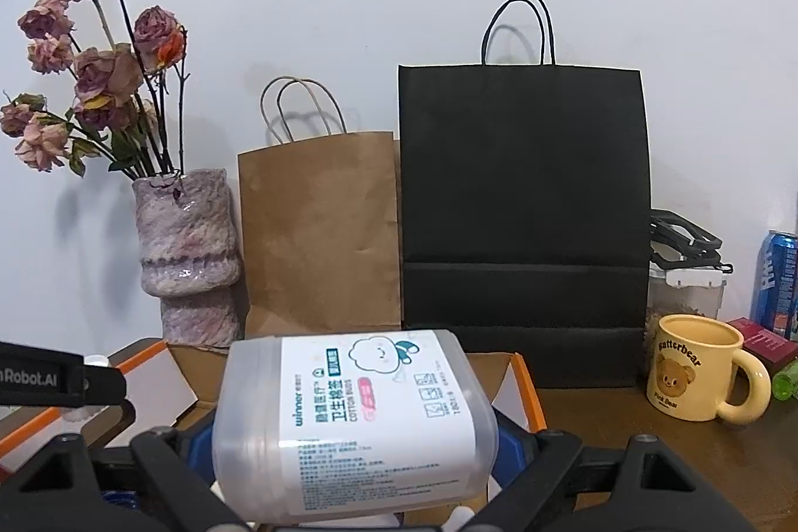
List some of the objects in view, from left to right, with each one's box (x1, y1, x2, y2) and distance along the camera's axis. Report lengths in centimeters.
- dried rose: [15, 114, 68, 171], 38.9 cm
- dried rose: [28, 36, 74, 74], 39.2 cm
- dried rose: [74, 43, 143, 107], 35.7 cm
- dried rose: [74, 95, 132, 131], 37.5 cm
- dried rose: [133, 6, 184, 72], 33.9 cm
- clear plastic container: [212, 330, 498, 524], 10.7 cm
- brown paper bag: [238, 76, 401, 337], 48.7 cm
- clear plastic container: [642, 263, 730, 375], 35.3 cm
- yellow mug: [647, 314, 771, 424], 29.4 cm

